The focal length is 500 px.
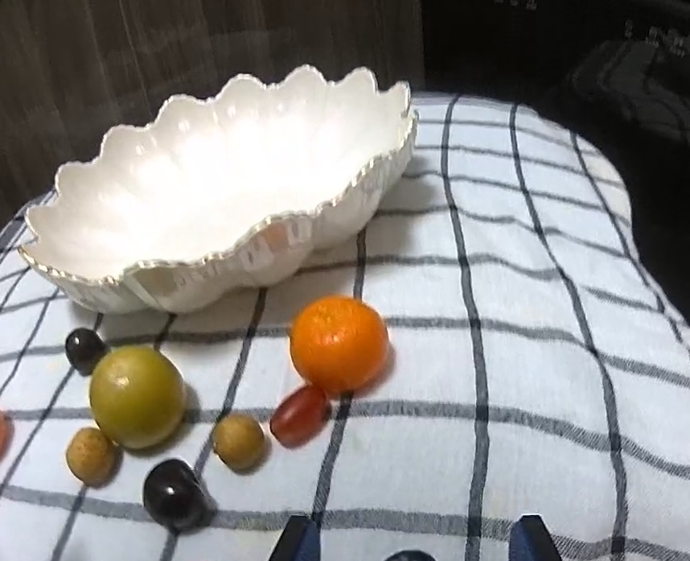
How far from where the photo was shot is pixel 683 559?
114mm

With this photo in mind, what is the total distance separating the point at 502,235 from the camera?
29.4cm

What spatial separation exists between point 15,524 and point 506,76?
643 millimetres

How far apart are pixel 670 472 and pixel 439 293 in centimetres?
14.9

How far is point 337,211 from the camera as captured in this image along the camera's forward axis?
0.823 feet

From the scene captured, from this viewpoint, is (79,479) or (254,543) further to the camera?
(79,479)

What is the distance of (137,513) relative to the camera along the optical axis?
19.1cm

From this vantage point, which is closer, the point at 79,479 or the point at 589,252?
the point at 79,479

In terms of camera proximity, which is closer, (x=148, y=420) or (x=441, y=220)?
(x=148, y=420)

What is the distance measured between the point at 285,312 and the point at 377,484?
0.394 ft

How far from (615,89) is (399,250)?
0.32m

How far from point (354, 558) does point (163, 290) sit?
153 mm

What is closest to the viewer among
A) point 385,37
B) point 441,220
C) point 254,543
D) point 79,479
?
point 254,543

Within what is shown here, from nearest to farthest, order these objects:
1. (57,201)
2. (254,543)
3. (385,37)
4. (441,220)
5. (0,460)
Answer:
(254,543), (0,460), (441,220), (57,201), (385,37)

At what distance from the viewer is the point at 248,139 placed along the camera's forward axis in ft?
1.41

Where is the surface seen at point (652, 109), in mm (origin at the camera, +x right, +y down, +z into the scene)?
(276, -180, 386)

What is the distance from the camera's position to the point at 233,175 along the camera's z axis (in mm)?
413

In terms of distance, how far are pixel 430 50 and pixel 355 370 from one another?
2.030 ft

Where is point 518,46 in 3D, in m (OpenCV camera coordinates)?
(0.189, -0.289, 0.520)

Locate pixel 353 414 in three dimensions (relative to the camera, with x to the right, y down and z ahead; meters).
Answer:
(0.003, 0.059, 0.214)

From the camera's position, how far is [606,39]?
400 mm

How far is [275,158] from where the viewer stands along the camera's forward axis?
0.42 meters

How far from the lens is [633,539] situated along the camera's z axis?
0.13 meters
